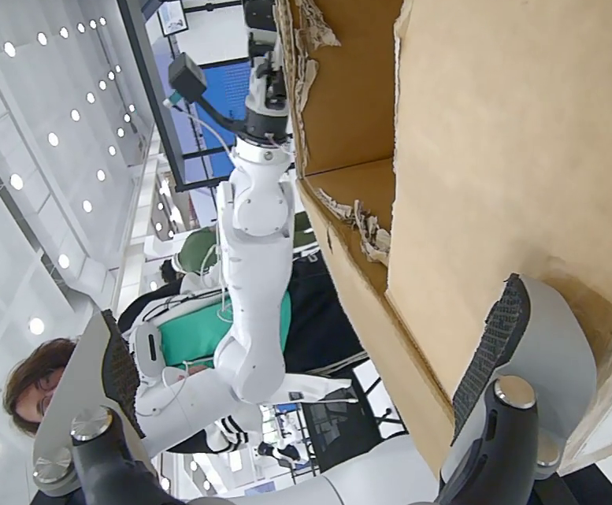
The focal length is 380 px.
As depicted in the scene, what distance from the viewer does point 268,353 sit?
0.612 m

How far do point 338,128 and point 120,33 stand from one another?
7483mm

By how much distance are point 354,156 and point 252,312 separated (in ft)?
1.039

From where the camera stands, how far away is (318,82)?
1.034ft

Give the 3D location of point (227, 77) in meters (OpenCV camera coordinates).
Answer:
(-0.716, -1.528, 3.466)

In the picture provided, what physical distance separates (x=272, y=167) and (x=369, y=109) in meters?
0.202

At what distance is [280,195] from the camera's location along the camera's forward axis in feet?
1.749

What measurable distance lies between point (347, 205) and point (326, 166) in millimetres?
60

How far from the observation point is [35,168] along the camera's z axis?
5.011 meters

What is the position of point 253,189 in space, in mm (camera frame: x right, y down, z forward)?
(-74, -82, 518)

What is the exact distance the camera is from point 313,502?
1.446 feet

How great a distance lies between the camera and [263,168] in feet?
1.665

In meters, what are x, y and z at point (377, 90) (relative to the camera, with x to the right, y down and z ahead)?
(0.059, -0.138, 0.328)

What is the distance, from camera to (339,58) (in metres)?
0.308

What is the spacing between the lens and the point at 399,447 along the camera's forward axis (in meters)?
0.474

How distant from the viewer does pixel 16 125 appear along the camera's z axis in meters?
4.835
